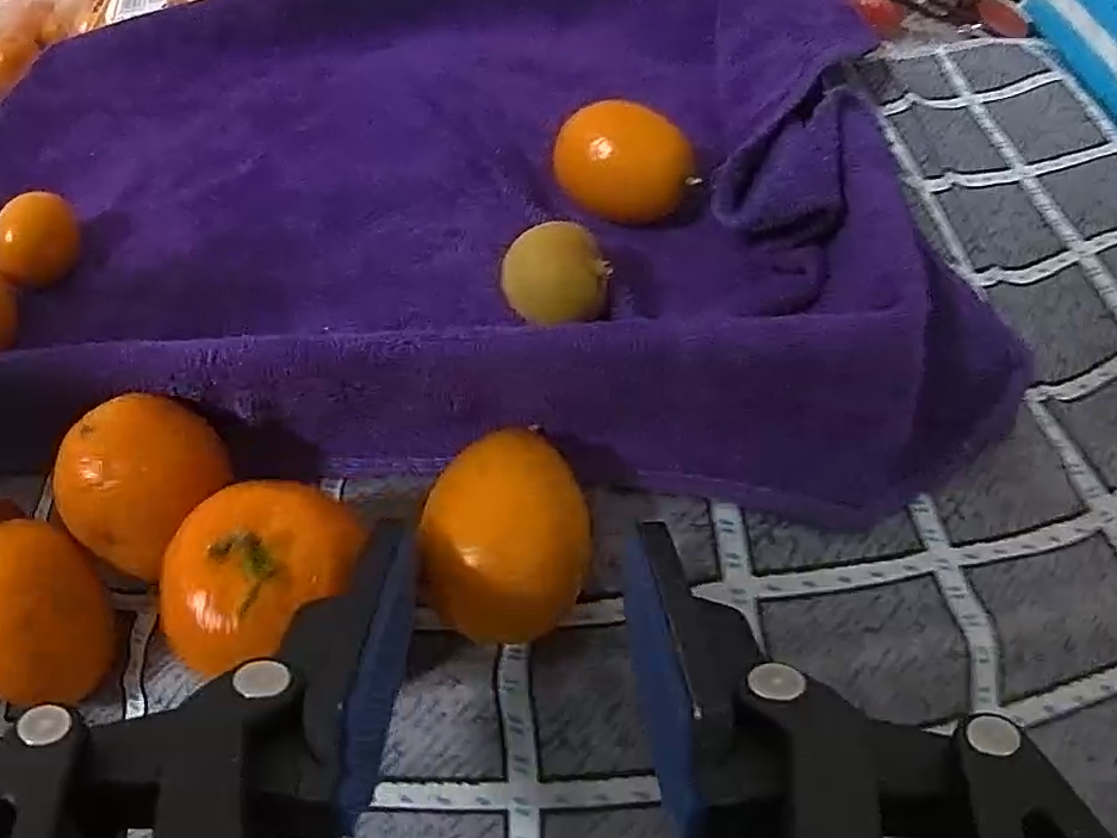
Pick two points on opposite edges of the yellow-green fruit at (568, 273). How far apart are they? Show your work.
Real size ≈ 2.5 cm
Edge pixels: (500, 273), (609, 273)
Apparent size = 609 - 500 = 109 px
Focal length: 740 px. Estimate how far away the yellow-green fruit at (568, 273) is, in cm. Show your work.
Distance from the camera = focal length × real size / apparent size = 740 × 2.5 / 109 = 17.0 cm
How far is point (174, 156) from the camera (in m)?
0.253
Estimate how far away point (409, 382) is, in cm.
13.7
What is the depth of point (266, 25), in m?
0.276
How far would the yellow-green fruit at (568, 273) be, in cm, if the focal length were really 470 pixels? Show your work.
Distance from the camera = focal length × real size / apparent size = 470 × 2.5 / 109 = 10.8 cm
